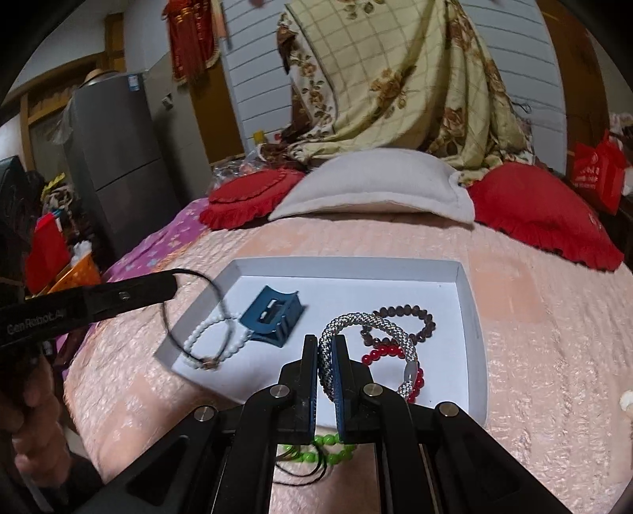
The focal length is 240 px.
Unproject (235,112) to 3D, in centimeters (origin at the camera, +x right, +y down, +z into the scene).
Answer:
(-48.7, -98.8, 112.8)

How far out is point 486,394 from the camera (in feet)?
0.445

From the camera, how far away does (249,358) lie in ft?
0.829

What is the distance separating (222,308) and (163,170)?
4.870 ft

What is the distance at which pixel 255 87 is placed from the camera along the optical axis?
3.314 ft

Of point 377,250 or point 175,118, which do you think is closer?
point 377,250

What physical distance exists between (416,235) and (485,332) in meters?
0.224

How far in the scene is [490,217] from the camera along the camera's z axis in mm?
376

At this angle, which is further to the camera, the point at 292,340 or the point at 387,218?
the point at 387,218

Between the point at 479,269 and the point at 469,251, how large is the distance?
4.6 cm

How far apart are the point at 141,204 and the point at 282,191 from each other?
118.3 centimetres

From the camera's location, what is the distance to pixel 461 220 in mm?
354

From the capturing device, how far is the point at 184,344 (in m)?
0.280

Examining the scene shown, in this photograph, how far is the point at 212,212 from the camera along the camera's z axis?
625 millimetres

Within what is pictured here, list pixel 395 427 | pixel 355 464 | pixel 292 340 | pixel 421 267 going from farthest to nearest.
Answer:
pixel 421 267 > pixel 292 340 > pixel 355 464 > pixel 395 427

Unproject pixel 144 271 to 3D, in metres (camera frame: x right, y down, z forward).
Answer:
(-0.469, -0.025, 0.537)

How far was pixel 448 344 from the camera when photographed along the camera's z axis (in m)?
0.215

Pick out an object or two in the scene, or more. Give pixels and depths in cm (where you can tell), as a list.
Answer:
- silver braided bracelet (381, 325)
- green bead bracelet (332, 449)
- orange basket (75, 272)
- grey fridge (118, 157)
- white tray (472, 316): 20.8 cm
